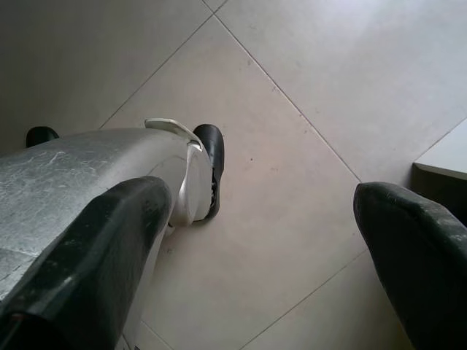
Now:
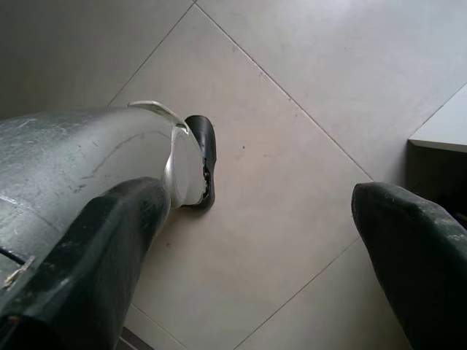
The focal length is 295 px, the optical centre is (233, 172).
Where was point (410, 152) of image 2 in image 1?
[414, 176]
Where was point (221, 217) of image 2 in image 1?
[224, 227]
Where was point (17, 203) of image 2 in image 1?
hidden
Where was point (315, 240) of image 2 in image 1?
[316, 255]
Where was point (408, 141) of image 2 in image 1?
[413, 164]
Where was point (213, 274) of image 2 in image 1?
[212, 283]
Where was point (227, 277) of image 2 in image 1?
[226, 287]
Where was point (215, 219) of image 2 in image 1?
[218, 228]
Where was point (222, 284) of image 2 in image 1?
[220, 294]
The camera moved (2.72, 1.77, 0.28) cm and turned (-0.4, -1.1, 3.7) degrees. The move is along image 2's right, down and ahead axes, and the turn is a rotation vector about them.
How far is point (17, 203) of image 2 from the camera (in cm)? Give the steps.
Match in image 1: hidden, so can't triangulate
Depth by eye ≈ 9.3 cm
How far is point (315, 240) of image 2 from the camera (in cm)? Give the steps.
Match in image 1: (316, 255)
Lens distortion: small
Without the rotation = (316, 255) rotated by (0.4, 1.1, -3.7) degrees = (327, 248)
Parallax in x = 327 - 315 = 12 px
Pixels from centre = 327 - 233 = 94 px
Depth = (focal length × move right - pixels from centre × move ahead) / parallax = (295 × 2.72 - 94 × 0.28) / 12 = (802.4 - 26.32) / 12 = 776.08 / 12 = 64.7 cm
